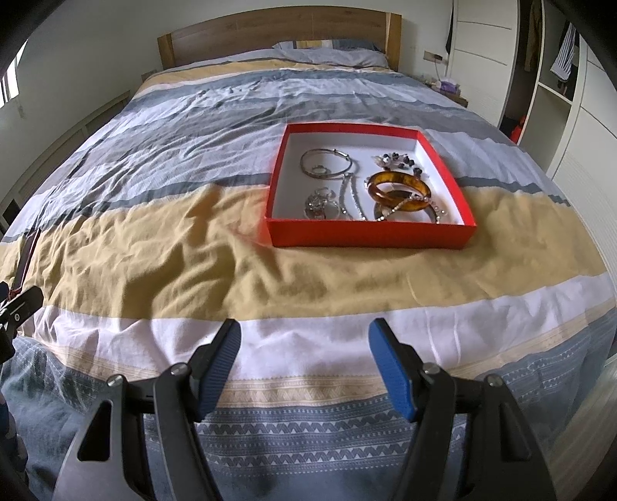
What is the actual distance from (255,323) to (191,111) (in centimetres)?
65.5

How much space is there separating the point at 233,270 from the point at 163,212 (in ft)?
0.453

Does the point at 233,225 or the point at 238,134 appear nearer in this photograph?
the point at 233,225

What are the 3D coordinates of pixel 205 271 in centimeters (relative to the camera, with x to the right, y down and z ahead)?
(-8.7, 1.1, 19.3)

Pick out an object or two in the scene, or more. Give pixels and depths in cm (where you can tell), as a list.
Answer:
- shallow red box (370, 233): 20.0 cm
- thin silver bangle (326, 163)
- amber bangle (400, 190)
- white wardrobe (559, 116)

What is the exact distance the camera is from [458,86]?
1187 millimetres

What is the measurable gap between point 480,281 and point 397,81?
106.8 cm

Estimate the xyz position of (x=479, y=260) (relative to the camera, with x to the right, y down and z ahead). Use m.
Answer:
(0.183, 0.001, 0.200)

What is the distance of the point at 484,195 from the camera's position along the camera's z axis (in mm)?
256

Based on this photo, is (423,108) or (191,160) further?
(423,108)

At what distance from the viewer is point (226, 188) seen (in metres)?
0.272

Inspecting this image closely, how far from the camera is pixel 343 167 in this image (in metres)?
0.296

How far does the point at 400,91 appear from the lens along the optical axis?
637 millimetres

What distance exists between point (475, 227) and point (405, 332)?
0.128 m

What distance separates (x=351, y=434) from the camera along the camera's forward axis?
4.46 inches

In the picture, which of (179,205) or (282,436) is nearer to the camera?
(282,436)

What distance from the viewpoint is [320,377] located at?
0.134 meters

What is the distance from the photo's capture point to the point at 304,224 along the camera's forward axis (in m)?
0.197
